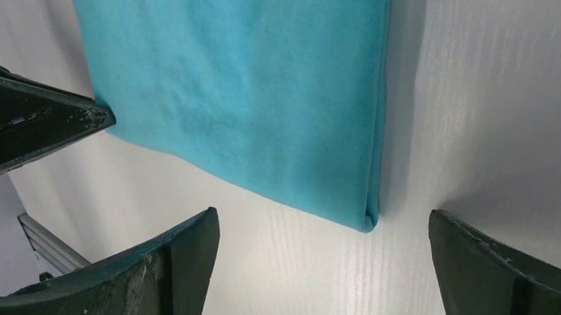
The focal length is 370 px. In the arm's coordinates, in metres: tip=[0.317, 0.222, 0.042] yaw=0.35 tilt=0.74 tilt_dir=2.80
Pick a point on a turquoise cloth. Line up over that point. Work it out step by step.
Turquoise cloth: at (236, 43)
Where the gripper would land: (345, 200)
Gap right in the picture ≈ -0.059 m
Gap up in the picture ≈ 0.062 m
Picture right, in the arm's axes = (cos(yaw), sin(yaw)) = (cos(0.35), sin(0.35)) = (0.939, 0.343)
Picture up, in the arm's axes = (-sin(yaw), cos(yaw)) = (-0.343, 0.939)
Move = gap right * picture right + gap up * picture up = -0.059 * (0.939, 0.343) + 0.062 * (-0.343, 0.939) = (-0.077, 0.038) m
Target = tip + move = (0.317, 0.222) + (-0.077, 0.038) = (0.240, 0.260) m
Distance to move = sqrt((-0.077)^2 + 0.038^2) = 0.086 m
Lined up to begin with (within 0.02 m)? 0.086 >= 0.02, so no
